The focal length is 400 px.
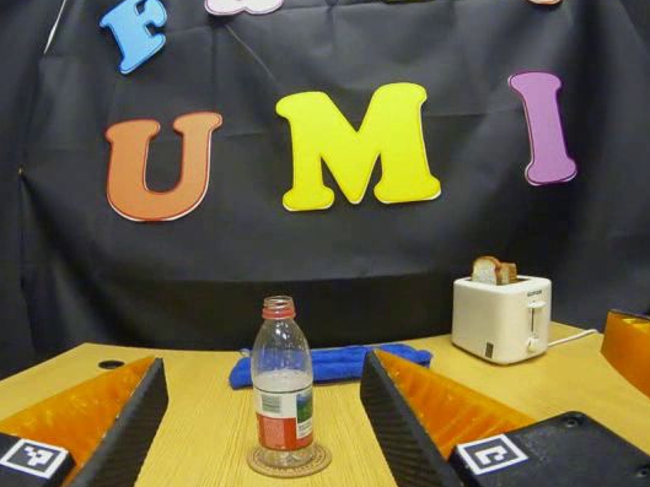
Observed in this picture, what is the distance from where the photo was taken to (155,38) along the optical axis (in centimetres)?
85.4

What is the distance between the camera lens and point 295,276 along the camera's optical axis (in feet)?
2.490

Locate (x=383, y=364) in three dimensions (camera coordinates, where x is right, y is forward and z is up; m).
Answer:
(0.023, 0.138, -0.051)

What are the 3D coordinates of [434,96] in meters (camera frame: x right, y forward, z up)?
(0.252, 0.788, 0.360)

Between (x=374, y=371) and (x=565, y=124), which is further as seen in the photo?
(x=565, y=124)

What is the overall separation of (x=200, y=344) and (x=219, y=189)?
37.1 cm

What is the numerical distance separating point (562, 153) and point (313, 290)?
25.26 inches

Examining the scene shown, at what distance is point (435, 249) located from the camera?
762 millimetres

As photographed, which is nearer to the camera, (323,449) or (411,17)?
(323,449)

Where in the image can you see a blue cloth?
(334, 362)

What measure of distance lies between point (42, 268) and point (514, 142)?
111.3 centimetres

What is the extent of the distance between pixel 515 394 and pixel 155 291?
2.274 ft

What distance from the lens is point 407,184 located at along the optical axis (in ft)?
2.530

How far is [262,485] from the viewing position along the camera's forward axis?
31.1cm

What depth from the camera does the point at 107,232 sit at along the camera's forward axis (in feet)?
2.483

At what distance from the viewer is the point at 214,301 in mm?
759

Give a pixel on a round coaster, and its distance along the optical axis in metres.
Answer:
[288, 463], 0.325 metres

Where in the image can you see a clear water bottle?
(284, 380)

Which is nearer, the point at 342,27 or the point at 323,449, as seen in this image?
the point at 323,449

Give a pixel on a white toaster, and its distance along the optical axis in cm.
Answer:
(503, 318), 57.5 cm

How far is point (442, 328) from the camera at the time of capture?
79.2 cm
